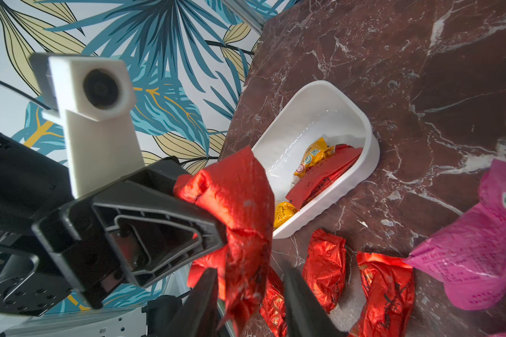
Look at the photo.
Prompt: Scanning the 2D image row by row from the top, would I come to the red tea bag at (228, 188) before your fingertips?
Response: Yes.

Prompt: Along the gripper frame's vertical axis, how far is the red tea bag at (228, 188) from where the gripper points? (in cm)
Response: The up/down move of the end effector in its own frame that lines it up with the red tea bag at (228, 188) is 3.3cm up.

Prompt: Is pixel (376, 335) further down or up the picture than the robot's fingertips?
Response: Pixel (376, 335) is further down in the picture.

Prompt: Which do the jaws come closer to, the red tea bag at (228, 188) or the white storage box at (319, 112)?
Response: Of the red tea bag at (228, 188) and the white storage box, the one with less distance to the fingertips is the red tea bag.

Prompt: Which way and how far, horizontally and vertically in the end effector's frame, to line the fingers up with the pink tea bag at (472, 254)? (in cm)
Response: The in-plane displacement from the gripper axis to the pink tea bag at (472, 254) amounts to 17.2cm to the right and 3.5cm down.

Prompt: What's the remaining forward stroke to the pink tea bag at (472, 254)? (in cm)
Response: The fingertips would come level with the pink tea bag at (472, 254) after a forward move of 4.3cm.

